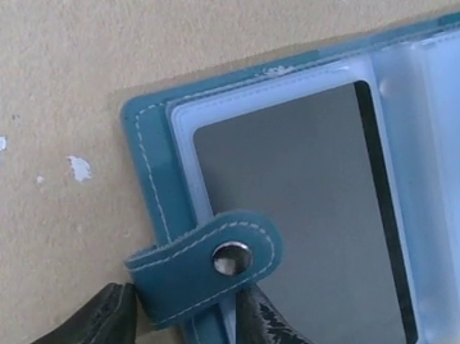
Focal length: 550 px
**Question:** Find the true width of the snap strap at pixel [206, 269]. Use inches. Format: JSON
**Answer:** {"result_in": 0.7}

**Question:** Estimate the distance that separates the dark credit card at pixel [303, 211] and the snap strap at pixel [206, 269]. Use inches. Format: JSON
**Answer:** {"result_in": 1.8}

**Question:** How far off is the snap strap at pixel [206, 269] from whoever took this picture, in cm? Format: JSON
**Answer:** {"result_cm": 13.0}

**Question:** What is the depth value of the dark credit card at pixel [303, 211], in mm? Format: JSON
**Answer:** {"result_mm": 165}

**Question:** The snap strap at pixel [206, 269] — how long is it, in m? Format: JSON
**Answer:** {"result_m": 0.037}

